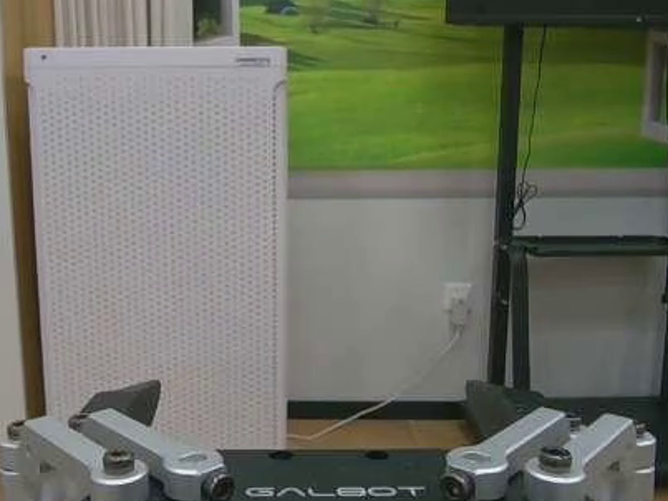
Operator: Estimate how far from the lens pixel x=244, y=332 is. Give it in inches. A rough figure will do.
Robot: 57 inches
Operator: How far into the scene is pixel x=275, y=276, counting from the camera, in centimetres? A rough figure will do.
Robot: 144 centimetres
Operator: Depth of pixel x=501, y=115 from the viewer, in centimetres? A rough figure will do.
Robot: 182 centimetres
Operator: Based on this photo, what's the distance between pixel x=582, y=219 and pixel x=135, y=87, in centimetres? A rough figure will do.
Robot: 136 centimetres
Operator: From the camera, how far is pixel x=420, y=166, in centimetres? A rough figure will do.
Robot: 194 centimetres
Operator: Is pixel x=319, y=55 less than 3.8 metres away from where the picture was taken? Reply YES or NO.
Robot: YES
